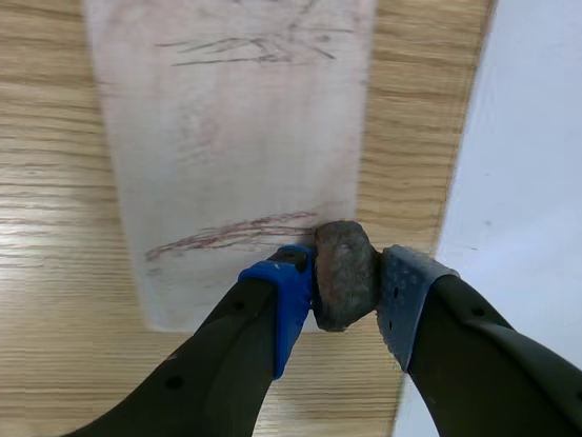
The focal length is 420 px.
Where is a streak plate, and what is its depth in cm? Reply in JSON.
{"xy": [233, 137], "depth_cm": 9.9}
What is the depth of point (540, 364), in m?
0.081
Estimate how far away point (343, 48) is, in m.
0.091
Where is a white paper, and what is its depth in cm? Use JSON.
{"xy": [547, 157], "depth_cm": 11.9}
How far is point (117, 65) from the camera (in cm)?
9.0
